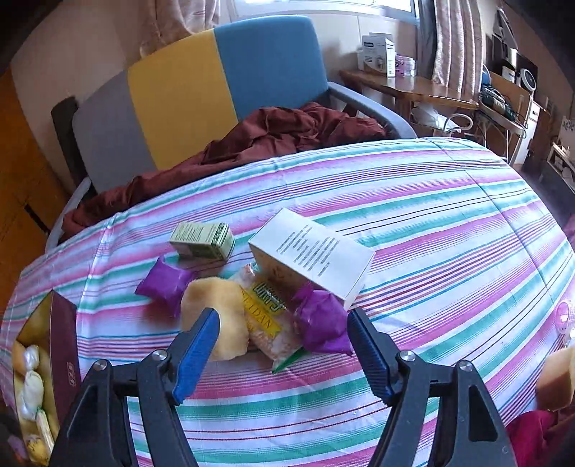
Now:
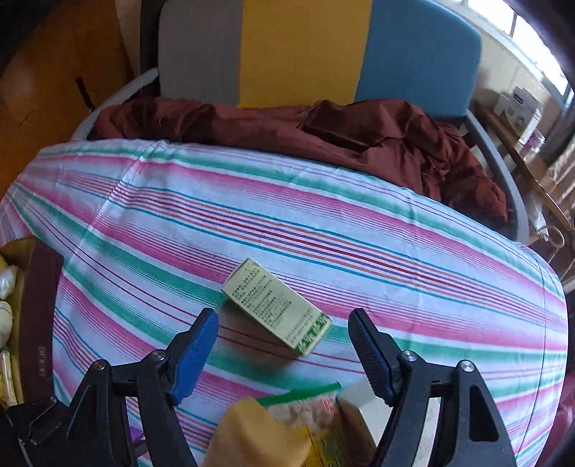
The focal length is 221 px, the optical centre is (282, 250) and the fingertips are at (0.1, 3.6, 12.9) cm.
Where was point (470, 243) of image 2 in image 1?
[333, 157]
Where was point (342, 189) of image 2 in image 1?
[227, 178]
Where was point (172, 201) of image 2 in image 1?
[136, 233]
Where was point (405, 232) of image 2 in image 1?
[273, 177]
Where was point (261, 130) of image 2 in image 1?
[173, 175]
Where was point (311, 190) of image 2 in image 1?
[209, 188]
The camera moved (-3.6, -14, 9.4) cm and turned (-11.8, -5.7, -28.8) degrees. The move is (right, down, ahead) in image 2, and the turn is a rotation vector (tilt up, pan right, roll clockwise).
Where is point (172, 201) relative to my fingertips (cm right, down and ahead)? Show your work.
Same point in image 1: (136, 233)
Lens distortion: too large to triangulate
Depth ≈ 20.4 cm
Right of the camera ≈ -11.4 cm
Down from the camera ≈ -5.1 cm
Offset = (right, down, depth) − fingertips = (-11.4, -5.1, 20.4) − (0.1, 3.6, 12.9) = (-11.5, -8.7, 7.5) cm
Between the fingers? no
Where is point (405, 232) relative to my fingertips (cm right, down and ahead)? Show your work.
Same point in image 1: (273, 177)
Lens distortion: large, but it has little effect on this depth
Without the rotation = (273, 177) rotated by (11.8, 5.7, 28.8) degrees = (347, 134)
Shift in y = 134 − 232 = -98 px
Pixels from centre = 134 − 250 = -116 px
Depth = (focal length × move down − pixels from centre × move ahead) ÷ shift = (221 × (-14) − (-116) × 9.4) ÷ (-98) = (-3094 − (-1090.4)) ÷ (-98) = -2003.6 ÷ (-98) = 20.4 cm
Right of the camera ≈ 12.7 cm
Down from the camera ≈ -1.9 cm
Offset = (right, down, depth) − fingertips = (12.7, -1.9, 20.4) − (0.1, 3.6, 12.9) = (12.6, -5.5, 7.5) cm
Between the fingers? no
